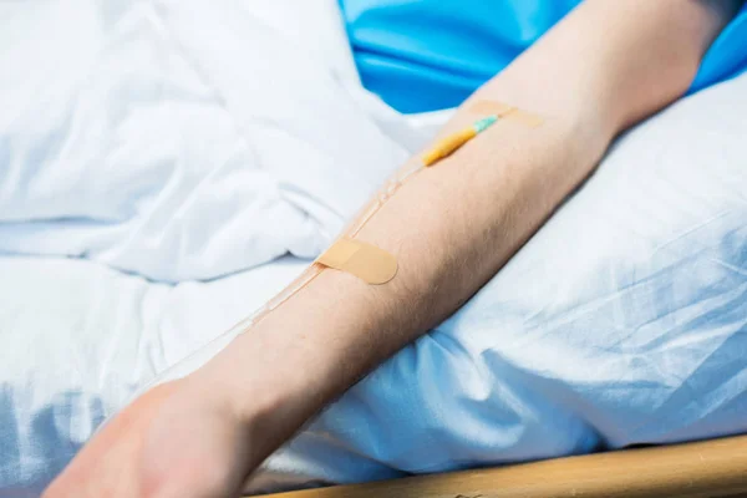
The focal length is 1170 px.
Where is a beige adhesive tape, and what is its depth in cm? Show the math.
Position in the image: (360, 260)
Opposite edges: (325, 252), (396, 270)
Size in pixels = sqrt((396 - 325)**2 + (270 - 252)**2) = 73 px
True size ~ 4.8 cm
Depth = focal length * true size / size in pixels = 1170 * 4.8 / 73 = 76.9 cm
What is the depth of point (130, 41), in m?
0.92
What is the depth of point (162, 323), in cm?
80.6
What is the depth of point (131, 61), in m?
0.90
